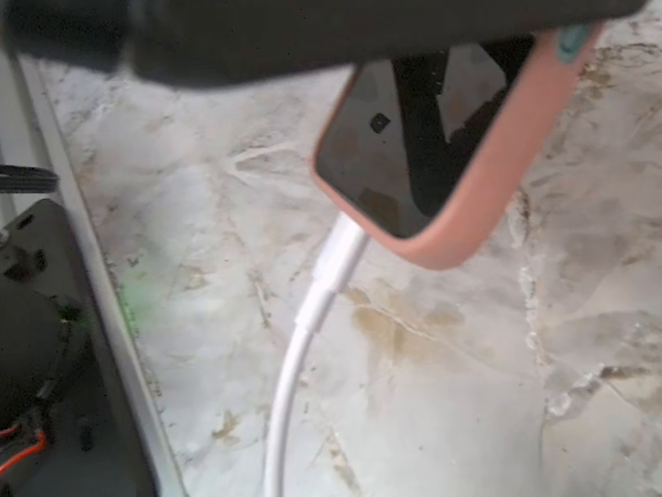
In the actual world, the spot at column 173, row 299 is how far from the spot at column 645, row 85? No need to be exact. Say it as you would aloud.
two hundred forty-three millimetres
In the actual world, the spot at column 649, row 123 is how far from the spot at column 353, row 381? No need to be exact. Say it as you would aloud.
one hundred sixty-one millimetres
In the actual world, the spot at column 628, row 242 is how far from the spot at column 618, row 367? No need to be exact. Say it as you would aloud.
forty-seven millimetres
Is the separation between the spot at column 501, row 409 and the camera under 300 millimetres? Return a boolean.
true
Camera-to-spot at column 353, row 381 range? No need to be exact. Say it as you would aloud.
two hundred twenty-six millimetres
Tell me how far into the scene the spot at column 645, row 85 sits, measured from the camera. No need to be exact. Say it as you would aloud.
two hundred twenty-two millimetres
Depth of the spot at column 649, row 123 from the viewer? No need to be exact. Say it as you would aloud.
two hundred twelve millimetres
